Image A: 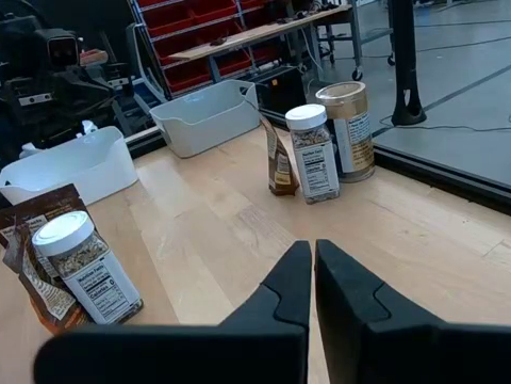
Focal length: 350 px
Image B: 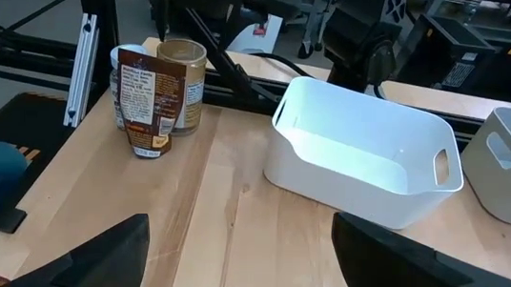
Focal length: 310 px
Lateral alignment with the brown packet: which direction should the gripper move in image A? left
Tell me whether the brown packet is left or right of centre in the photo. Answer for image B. left
